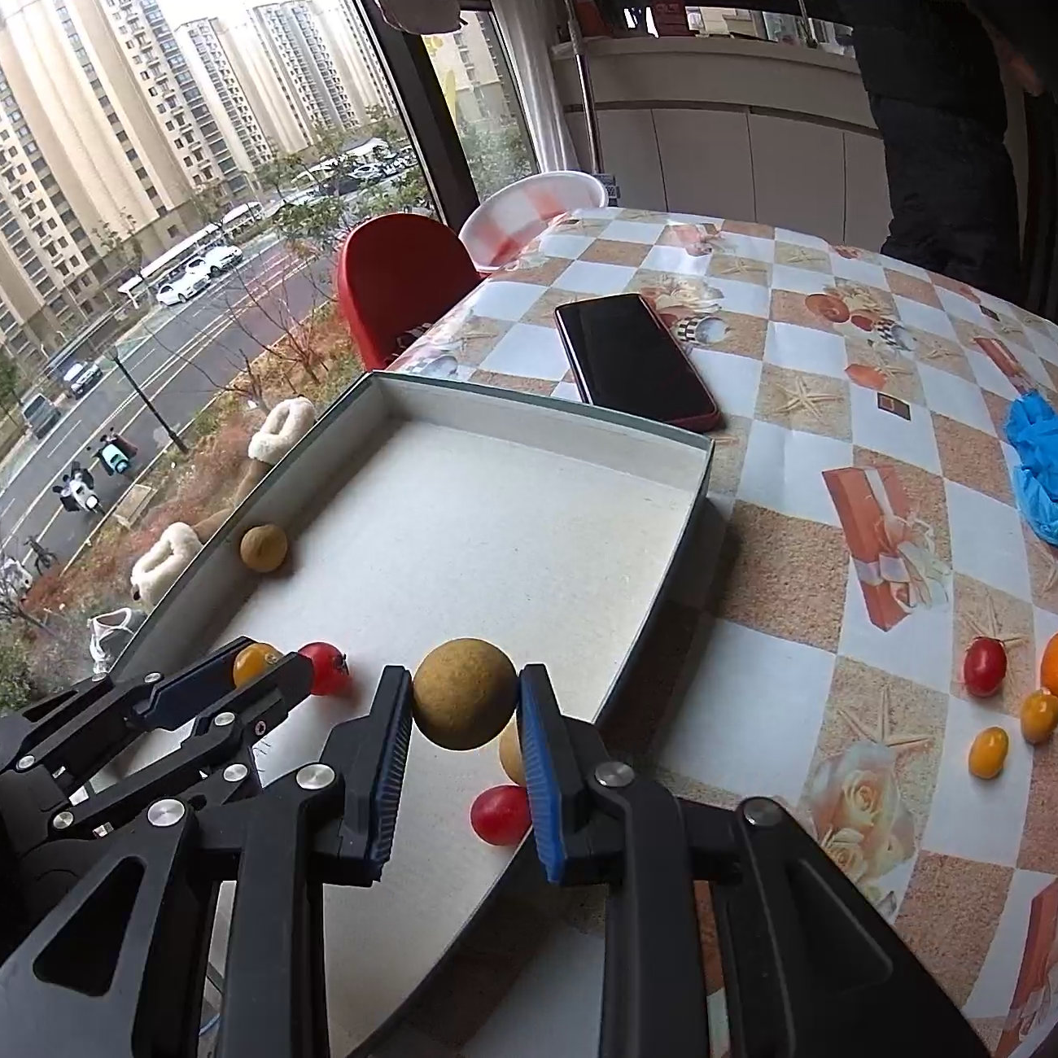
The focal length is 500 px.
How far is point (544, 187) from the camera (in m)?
1.012
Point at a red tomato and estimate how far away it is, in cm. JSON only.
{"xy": [498, 813], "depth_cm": 14.5}
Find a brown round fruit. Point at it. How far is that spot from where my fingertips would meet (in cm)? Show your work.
Where the fingertips would meet: pixel (465, 693), depth ≈ 12.9 cm
Brown round fruit: pixel (466, 684), depth ≈ 10.8 cm
Ahead = object depth - fingertip depth = 10.8 - 12.9 = -2.1 cm
Right of the fingertips ≈ 0.0 cm
Down from the fingertips ≈ -0.8 cm
Total distance = √(ahead² + right² + down²) = √((-2.1)² + 0.0² + (-0.8)²) = 2.2 cm
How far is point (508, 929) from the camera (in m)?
0.137
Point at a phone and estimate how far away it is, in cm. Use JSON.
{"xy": [629, 365], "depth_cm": 28.1}
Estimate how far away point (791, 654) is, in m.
0.164
